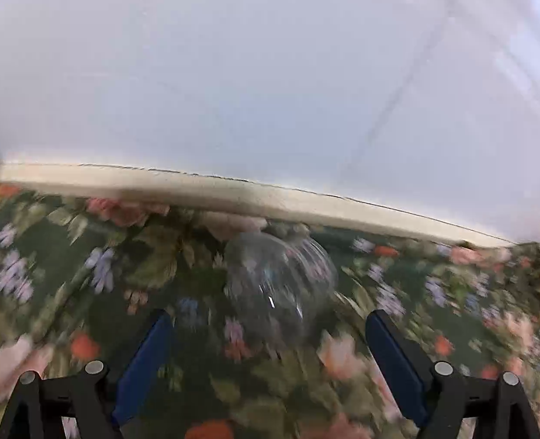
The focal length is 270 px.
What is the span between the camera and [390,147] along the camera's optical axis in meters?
0.17

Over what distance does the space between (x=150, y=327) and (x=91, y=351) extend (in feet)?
0.21

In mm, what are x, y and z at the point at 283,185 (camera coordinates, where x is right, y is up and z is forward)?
(10, 25, 194)

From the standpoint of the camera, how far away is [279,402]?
12.6 cm

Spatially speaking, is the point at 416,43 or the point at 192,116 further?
the point at 192,116

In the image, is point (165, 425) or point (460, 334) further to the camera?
point (460, 334)

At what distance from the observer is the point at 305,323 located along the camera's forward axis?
15.3 cm

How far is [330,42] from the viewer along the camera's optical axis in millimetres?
109

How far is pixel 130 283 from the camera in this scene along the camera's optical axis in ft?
0.44

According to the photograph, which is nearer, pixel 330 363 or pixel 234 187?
pixel 330 363

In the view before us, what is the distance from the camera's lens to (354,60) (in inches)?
4.59

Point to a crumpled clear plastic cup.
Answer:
[281,283]

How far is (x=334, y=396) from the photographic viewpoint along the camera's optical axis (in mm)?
135

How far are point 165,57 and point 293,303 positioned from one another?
6.09 inches

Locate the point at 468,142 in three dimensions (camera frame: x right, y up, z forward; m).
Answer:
(0.147, 0.061, 0.153)

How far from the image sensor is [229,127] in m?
0.15

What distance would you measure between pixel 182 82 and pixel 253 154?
2.61 inches

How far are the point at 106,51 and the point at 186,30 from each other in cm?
4.6

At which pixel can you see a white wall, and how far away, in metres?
(224, 92), 0.133 metres
